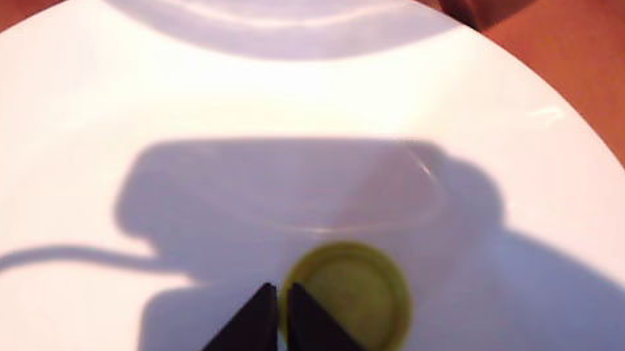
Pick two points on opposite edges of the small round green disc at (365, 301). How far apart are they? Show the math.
Real size ≈ 3.1 cm
Opposite edges: (286, 278), (411, 315)
Apparent size = √((411 − 286)² + (315 − 278)²) = 130 px
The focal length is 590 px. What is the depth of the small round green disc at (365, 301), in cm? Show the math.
Distance from the camera = focal length × real size ÷ apparent size = 590 × 3.1 ÷ 130 = 14.1 cm
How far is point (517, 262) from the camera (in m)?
0.140
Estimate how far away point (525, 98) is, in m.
0.146
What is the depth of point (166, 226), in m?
0.153
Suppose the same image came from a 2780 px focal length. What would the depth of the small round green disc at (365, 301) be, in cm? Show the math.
Distance from the camera = focal length × real size ÷ apparent size = 2780 × 3.1 ÷ 130 = 66.3 cm
